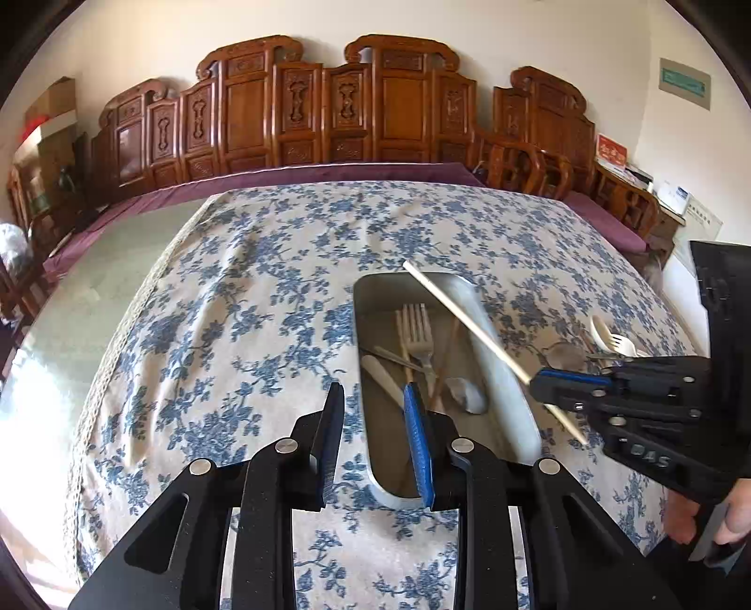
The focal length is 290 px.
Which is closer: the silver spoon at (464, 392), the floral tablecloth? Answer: the silver spoon
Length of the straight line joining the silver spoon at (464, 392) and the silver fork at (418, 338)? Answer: 7cm
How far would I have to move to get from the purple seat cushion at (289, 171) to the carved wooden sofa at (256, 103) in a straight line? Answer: 41cm
